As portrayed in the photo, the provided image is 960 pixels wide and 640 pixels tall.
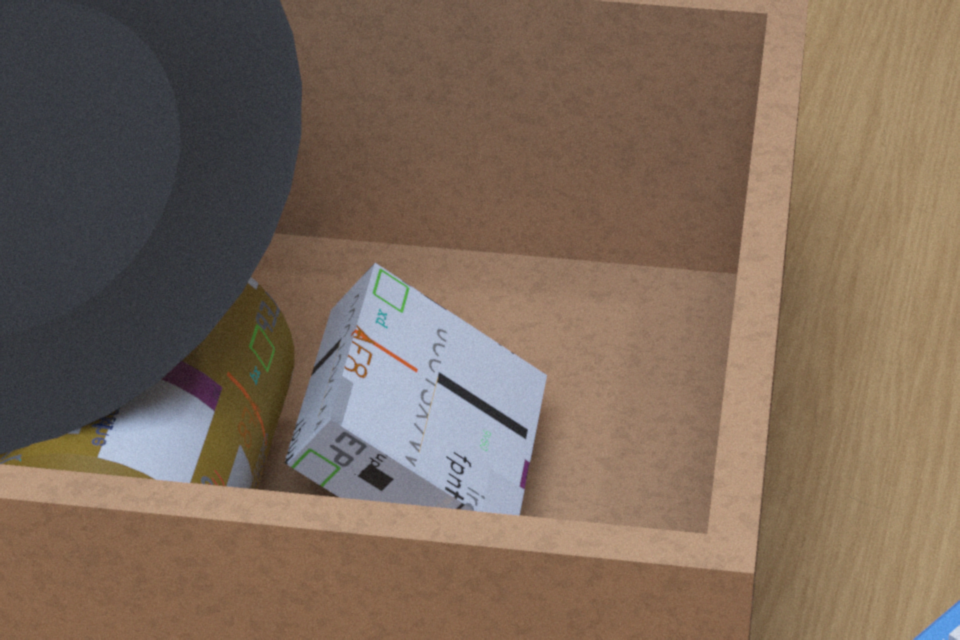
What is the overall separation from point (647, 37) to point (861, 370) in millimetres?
146

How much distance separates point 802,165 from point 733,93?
12.0cm

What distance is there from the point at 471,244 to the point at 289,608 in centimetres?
29.8

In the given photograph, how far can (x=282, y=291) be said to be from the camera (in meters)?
1.021

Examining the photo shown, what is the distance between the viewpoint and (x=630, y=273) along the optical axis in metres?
1.030

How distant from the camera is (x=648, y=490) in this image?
0.933 meters

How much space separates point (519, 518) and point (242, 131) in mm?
176

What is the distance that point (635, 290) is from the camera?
1.022 m

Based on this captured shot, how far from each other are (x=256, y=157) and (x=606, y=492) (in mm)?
181

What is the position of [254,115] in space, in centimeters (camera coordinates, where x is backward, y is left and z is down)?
(-85.2, 7.1, -6.5)

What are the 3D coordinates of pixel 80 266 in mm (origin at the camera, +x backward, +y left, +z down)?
(-858, 127, -17)

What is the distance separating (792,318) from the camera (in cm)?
101.3

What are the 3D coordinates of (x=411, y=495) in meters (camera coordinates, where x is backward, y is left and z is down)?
(-0.879, 0.022, 0.057)

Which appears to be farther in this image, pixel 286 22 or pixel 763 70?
pixel 763 70

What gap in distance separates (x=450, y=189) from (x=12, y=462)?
0.258m

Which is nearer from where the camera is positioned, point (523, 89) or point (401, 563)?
point (401, 563)

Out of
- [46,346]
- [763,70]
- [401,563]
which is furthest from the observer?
[763,70]

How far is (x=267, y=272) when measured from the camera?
1.030 metres

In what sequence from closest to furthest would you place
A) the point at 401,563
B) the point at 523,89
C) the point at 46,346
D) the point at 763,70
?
the point at 401,563 → the point at 46,346 → the point at 763,70 → the point at 523,89

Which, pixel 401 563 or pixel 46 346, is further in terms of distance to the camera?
pixel 46 346

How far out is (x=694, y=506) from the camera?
3.041ft

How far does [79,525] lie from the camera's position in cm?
75.9

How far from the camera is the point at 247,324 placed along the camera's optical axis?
2.923 ft
